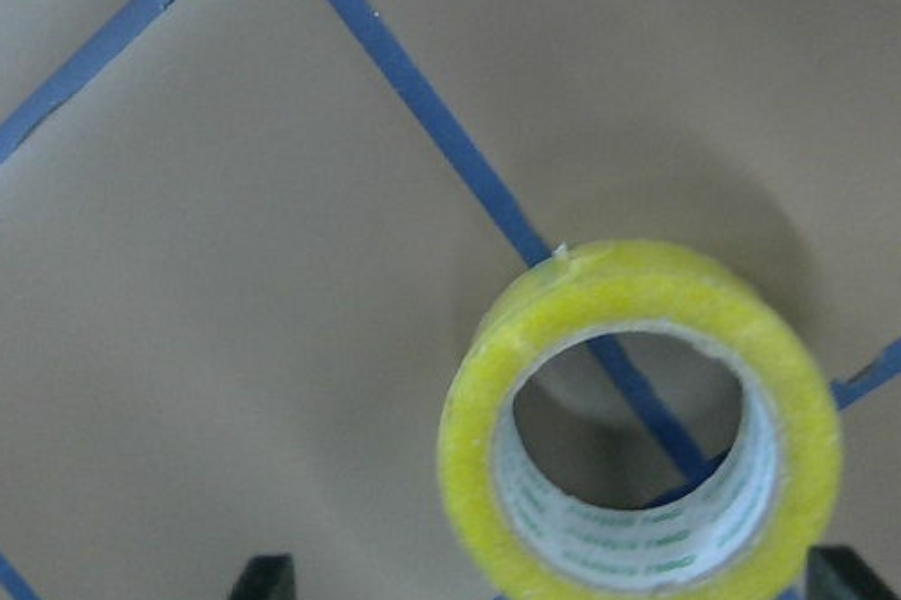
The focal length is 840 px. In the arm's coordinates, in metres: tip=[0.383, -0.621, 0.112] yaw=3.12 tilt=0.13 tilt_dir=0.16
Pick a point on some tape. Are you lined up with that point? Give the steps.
Tape: pixel (682, 568)
Spot straight below the gripper: (567, 386)
Gap right in the image ≈ 0.035 m
Gap up in the image ≈ -0.044 m
Image right, in the arm's axes = (cos(yaw), sin(yaw)) = (cos(3.12), sin(3.12)) = (-1.000, 0.022)
Image up, in the arm's axes = (-sin(yaw), cos(yaw)) = (-0.022, -1.000)
Move = gap right · image right + gap up · image up = 0.035 · (-1.000, 0.022) + (-0.044) · (-0.022, -1.000) = (-0.034, 0.045) m
New position = tip + move = (0.383, -0.621) + (-0.034, 0.045) = (0.349, -0.576) m
Length of the move = √((-0.034)² + 0.045²) = 0.056 m
Lined up (within 0.02 m)? 0.056 ≥ 0.02, so no
